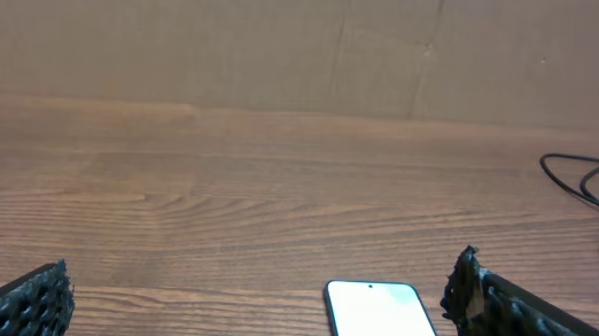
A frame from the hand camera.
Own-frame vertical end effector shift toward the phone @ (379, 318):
down
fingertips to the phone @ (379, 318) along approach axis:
127 mm
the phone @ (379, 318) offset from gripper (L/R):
right 99 mm
